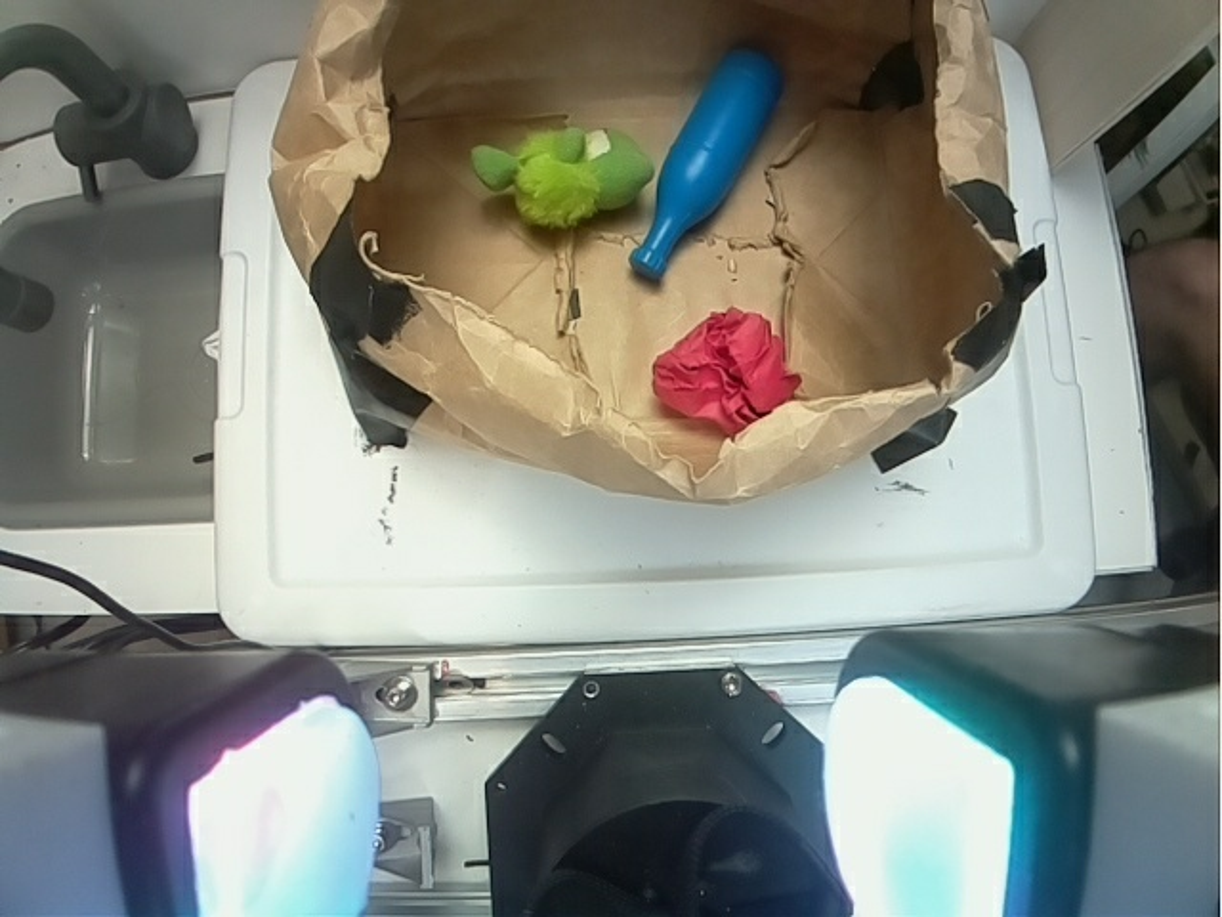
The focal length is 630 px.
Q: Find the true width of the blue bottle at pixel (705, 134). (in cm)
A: ~3.5cm
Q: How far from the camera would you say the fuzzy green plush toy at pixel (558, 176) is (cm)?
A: ~26.6cm
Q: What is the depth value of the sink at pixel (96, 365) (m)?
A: ~0.321m
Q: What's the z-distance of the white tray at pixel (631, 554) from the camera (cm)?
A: ~29.2cm
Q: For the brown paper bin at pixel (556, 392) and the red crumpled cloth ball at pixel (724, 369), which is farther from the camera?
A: the red crumpled cloth ball
